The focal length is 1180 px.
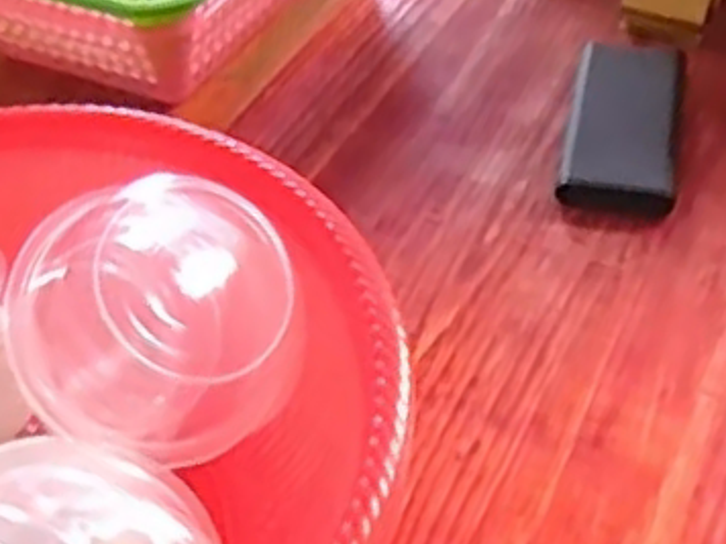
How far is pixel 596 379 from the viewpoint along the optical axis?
58.7cm

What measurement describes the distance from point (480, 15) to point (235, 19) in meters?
0.177

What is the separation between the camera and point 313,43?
0.814 m

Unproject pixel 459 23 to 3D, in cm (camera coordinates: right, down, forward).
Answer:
(6.8, -17.5, 82.8)

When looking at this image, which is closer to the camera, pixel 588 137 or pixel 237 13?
pixel 588 137

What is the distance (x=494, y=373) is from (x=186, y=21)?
0.956 feet

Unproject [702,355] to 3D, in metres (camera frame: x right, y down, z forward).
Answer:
(0.162, 0.039, 0.594)

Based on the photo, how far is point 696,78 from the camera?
0.752m

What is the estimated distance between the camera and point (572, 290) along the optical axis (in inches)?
24.86

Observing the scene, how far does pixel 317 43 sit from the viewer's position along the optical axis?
81.3 cm

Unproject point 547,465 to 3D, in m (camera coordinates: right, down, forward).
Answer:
(0.082, 0.086, 0.552)

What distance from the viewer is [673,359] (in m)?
0.593

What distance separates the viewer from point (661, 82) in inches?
29.05

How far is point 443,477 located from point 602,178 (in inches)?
8.65

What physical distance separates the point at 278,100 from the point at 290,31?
0.093 m

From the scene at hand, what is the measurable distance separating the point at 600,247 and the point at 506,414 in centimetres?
12.7

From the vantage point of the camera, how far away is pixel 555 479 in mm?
546

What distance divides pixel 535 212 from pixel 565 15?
8.59 inches

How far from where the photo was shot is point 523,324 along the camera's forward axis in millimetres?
614
